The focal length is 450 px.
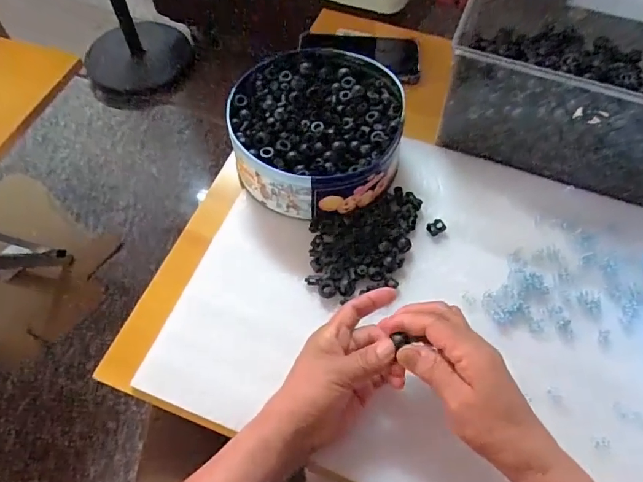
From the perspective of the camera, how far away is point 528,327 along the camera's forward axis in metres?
0.43

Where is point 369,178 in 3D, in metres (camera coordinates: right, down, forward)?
(0.049, -0.064, 0.464)

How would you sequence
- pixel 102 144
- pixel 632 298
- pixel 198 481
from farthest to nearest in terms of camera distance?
1. pixel 102 144
2. pixel 632 298
3. pixel 198 481

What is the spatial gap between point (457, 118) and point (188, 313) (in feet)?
1.23

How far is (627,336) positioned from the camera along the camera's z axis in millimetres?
433

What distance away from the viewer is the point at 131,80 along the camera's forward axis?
47.91 inches

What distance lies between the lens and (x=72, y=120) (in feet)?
3.58

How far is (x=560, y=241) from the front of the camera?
1.615 feet

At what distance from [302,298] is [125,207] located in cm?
85.6

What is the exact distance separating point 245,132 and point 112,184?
81.2 cm

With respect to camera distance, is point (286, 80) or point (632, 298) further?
point (286, 80)

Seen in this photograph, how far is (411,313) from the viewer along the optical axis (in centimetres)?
35.3

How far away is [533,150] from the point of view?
0.51 metres

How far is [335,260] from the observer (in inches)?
17.93

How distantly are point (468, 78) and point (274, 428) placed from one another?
423 mm

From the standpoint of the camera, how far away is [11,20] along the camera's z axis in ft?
5.24

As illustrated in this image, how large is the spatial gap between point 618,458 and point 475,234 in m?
0.23

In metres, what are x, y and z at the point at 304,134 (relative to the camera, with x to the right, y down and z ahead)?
(-0.018, -0.115, 0.488)

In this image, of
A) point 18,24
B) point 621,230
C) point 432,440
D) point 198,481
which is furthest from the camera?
point 18,24

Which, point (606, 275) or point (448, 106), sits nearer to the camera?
point (606, 275)

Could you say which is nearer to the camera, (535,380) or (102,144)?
(535,380)

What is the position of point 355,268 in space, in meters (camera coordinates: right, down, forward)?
(0.033, 0.027, 0.448)

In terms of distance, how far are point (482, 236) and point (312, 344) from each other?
23.0 cm
